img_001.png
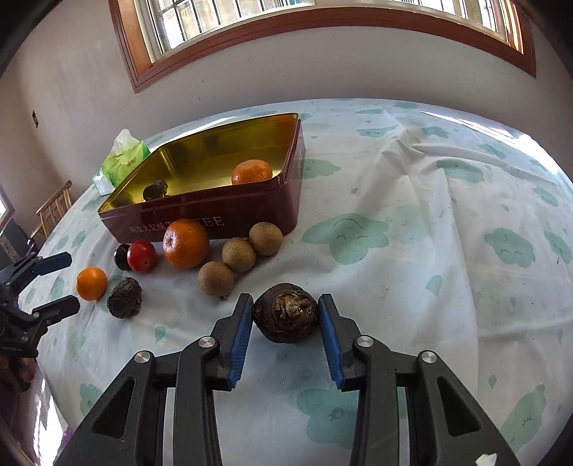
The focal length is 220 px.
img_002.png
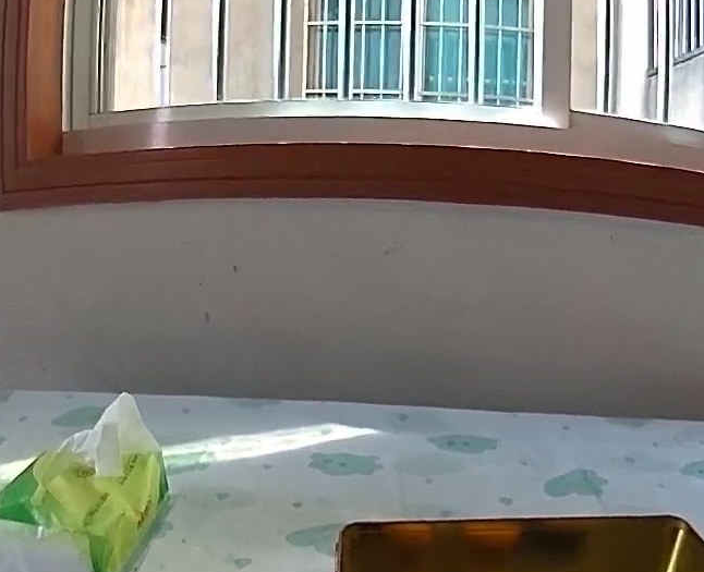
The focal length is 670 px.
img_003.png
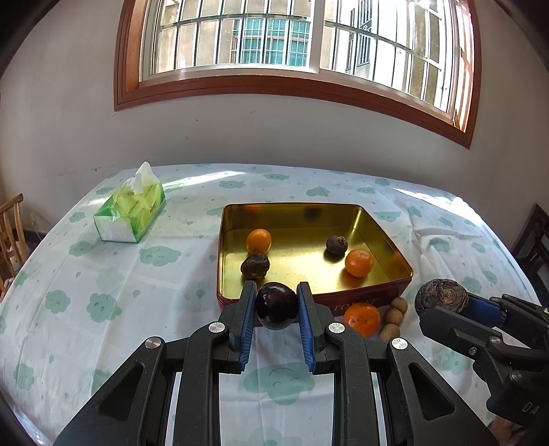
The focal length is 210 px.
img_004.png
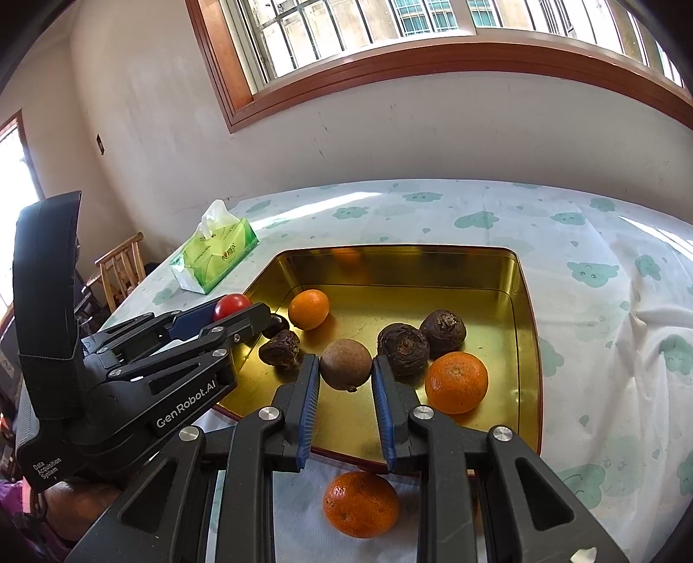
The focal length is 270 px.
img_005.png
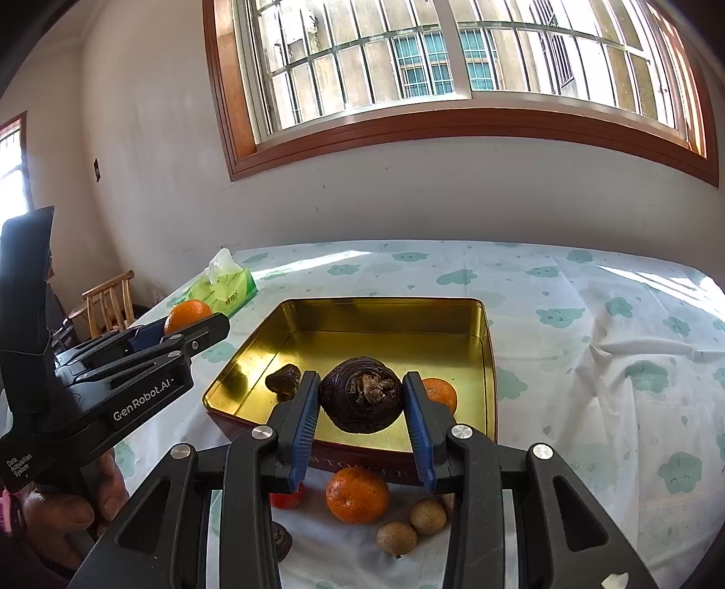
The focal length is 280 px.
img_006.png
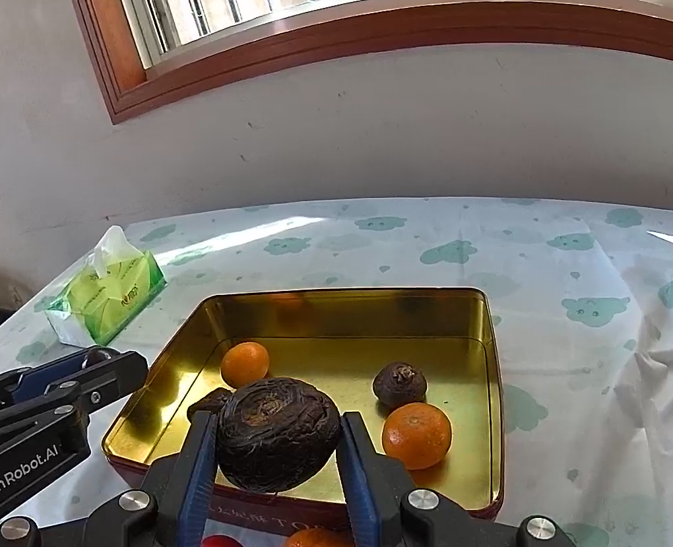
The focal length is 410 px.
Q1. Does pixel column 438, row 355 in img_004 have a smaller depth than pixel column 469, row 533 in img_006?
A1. No.

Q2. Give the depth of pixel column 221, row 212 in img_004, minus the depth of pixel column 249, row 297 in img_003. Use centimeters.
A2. 25.9 cm.

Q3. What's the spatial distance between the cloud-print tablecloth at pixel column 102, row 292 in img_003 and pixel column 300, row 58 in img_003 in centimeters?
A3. 95.9 cm.

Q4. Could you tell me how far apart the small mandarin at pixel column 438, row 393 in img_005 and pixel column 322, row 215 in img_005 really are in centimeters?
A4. 67.6 cm.

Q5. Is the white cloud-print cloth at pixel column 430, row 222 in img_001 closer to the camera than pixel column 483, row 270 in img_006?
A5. Yes.

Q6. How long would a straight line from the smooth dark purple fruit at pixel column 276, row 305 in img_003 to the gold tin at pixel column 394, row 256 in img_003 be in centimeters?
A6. 22.7 cm.

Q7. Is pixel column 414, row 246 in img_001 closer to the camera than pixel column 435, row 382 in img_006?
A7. Yes.

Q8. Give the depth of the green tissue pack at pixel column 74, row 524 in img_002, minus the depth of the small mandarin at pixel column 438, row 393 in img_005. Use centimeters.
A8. 16.9 cm.

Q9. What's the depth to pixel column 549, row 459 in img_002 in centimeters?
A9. 59.2 cm.

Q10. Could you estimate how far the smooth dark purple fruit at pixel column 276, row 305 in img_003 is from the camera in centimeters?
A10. 10.5 cm.

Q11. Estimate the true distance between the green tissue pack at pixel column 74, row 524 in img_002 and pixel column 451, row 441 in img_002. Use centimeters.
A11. 37.4 cm.

